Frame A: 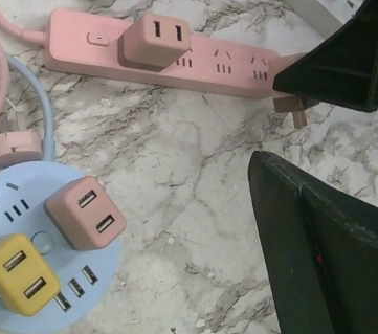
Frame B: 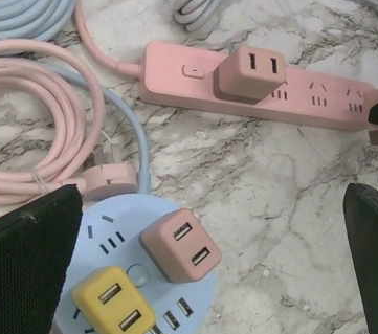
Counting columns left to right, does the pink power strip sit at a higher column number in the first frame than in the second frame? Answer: No.
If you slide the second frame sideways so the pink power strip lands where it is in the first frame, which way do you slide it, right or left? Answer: Left.
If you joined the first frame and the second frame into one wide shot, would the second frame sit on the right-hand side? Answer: No.
